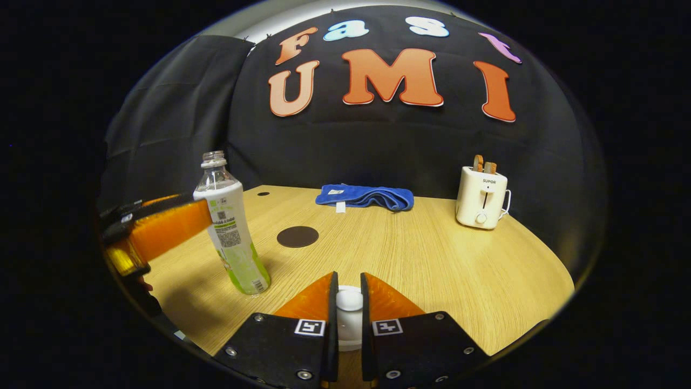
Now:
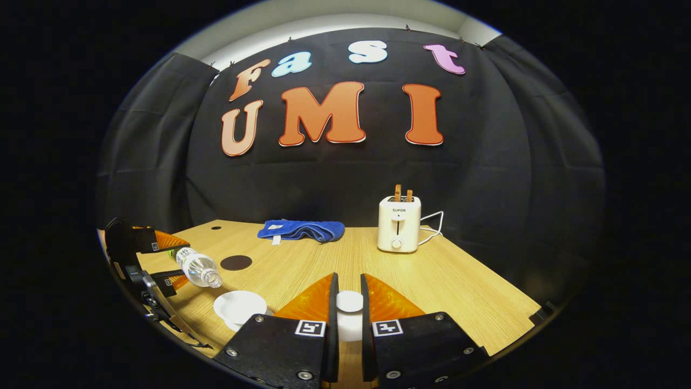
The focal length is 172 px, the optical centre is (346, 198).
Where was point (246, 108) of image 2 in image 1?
[299, 69]
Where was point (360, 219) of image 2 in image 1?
[430, 189]
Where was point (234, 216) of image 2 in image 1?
[284, 180]
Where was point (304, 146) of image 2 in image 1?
[373, 105]
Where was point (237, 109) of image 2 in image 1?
[287, 71]
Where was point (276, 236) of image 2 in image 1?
[340, 203]
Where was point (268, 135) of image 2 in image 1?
[328, 94]
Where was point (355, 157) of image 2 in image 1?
[430, 122]
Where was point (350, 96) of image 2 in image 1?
[423, 61]
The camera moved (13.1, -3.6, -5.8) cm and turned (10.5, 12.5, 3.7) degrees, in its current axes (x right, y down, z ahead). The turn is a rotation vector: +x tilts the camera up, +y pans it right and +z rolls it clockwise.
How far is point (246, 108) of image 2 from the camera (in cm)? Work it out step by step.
Match in image 1: (299, 69)
Lens distortion: too large to triangulate
Estimated depth ~ 68.4 cm
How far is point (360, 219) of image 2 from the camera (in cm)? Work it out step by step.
Match in image 1: (430, 189)
Lens distortion: too large to triangulate
Estimated depth ~ 72.9 cm
